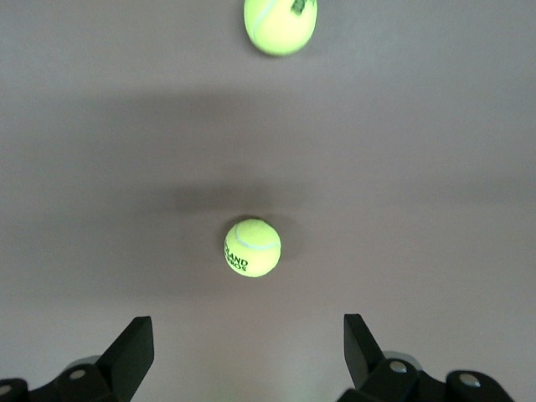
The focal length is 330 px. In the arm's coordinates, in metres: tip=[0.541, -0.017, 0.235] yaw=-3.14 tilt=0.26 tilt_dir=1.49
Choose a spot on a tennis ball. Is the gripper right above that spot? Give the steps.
Tennis ball: at (280, 25)
Where the gripper would land: (263, 178)
Gap right in the picture ≈ 0.018 m
Gap up in the picture ≈ 0.155 m
Picture right, in the arm's axes = (cos(yaw), sin(yaw)) = (cos(-3.14), sin(-3.14)) = (-1.000, -0.002)
Picture up, in the arm's axes = (-sin(yaw), cos(yaw)) = (0.002, -1.000)
Move = gap right * picture right + gap up * picture up = 0.018 * (-1.000, -0.002) + 0.155 * (0.002, -1.000) = (-0.018, -0.155) m
Goal = tip + move = (0.541, -0.017) + (-0.018, -0.155) = (0.523, -0.172) m
Length of the move = sqrt((-0.018)^2 + (-0.155)^2) = 0.156 m
Lined up (within 0.02 m)? 0.156 >= 0.02, so no
